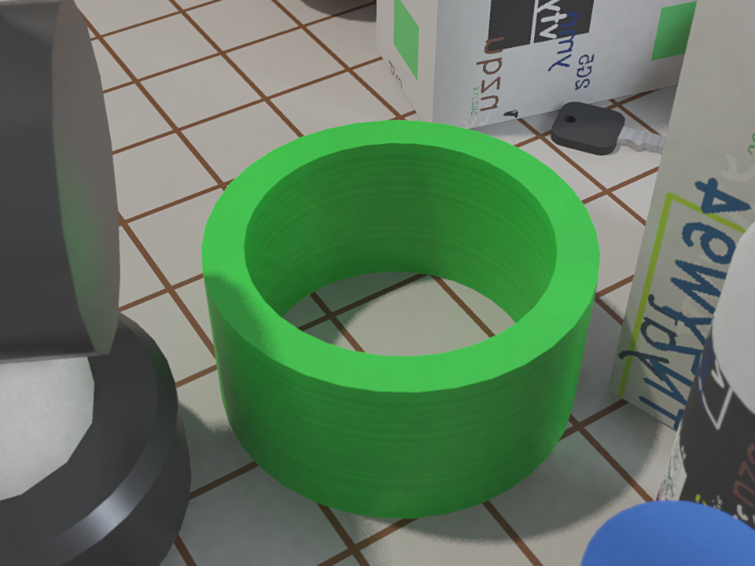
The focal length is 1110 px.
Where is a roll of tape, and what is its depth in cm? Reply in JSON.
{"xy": [392, 405], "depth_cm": 24.0}
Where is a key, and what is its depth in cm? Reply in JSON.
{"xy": [598, 130], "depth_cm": 37.5}
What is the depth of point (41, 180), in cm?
17.4
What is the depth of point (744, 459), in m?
0.19
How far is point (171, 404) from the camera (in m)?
0.25
